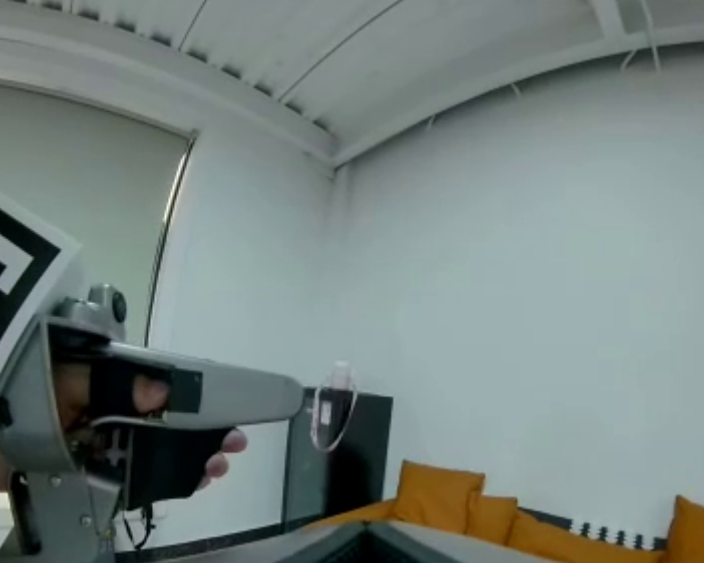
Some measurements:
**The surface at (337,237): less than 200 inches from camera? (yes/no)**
yes

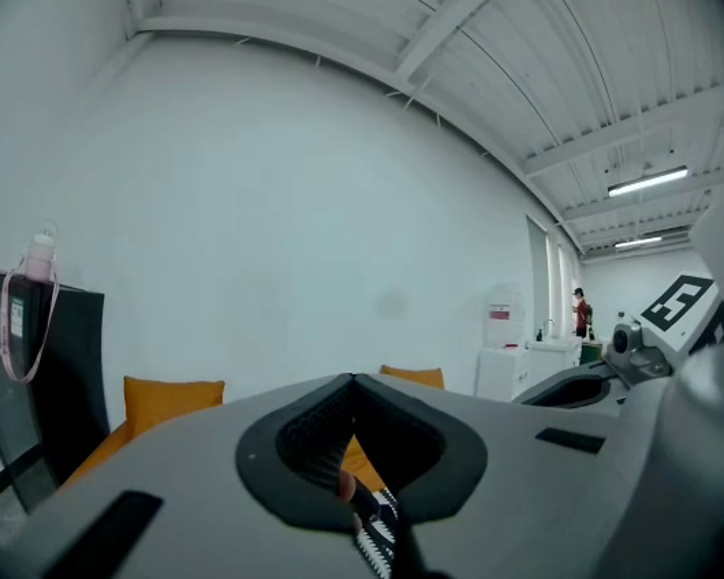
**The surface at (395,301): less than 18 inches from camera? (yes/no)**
no

